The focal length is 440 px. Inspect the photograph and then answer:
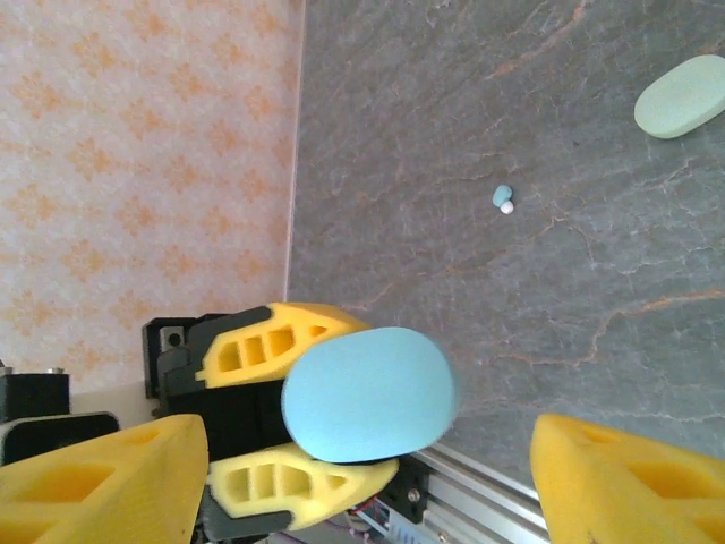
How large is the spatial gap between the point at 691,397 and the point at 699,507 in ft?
1.065

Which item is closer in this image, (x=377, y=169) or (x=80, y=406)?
(x=80, y=406)

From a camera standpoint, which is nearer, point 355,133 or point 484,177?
point 484,177

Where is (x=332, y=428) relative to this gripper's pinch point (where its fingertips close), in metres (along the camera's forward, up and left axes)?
(0.043, -0.014, 0.011)

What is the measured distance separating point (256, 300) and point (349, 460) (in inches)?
27.27

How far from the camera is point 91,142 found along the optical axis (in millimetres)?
614

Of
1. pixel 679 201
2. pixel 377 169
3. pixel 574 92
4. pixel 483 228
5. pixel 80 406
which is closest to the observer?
pixel 80 406

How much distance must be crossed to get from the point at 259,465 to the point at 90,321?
0.598 meters

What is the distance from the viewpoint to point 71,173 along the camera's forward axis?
60.3 cm

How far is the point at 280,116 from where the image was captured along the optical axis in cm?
80.0

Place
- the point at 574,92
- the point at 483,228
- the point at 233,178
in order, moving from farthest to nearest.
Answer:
the point at 233,178, the point at 483,228, the point at 574,92

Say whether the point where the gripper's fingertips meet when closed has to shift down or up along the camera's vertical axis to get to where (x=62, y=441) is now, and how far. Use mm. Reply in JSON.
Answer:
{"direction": "down", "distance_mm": 18}

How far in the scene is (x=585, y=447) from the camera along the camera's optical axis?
0.074m

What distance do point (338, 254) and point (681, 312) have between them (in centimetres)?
41.8

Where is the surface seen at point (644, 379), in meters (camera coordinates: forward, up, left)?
(0.337, -0.085, -0.213)

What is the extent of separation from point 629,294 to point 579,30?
0.230m

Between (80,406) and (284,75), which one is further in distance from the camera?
(284,75)

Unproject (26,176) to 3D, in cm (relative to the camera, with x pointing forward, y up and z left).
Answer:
(57.1, 12.0, 44.3)

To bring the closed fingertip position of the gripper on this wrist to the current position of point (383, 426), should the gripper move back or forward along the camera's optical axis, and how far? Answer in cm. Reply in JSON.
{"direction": "forward", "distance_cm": 3.9}

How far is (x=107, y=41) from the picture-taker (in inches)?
24.30

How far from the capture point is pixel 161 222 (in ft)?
2.242

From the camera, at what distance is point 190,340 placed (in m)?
0.174

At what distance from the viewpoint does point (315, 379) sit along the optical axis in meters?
0.143

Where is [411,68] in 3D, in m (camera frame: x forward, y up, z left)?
(0.533, 0.241, -0.054)

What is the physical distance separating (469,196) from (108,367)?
57.0 cm

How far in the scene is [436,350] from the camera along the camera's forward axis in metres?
0.135

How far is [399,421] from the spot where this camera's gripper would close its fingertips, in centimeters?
4.1
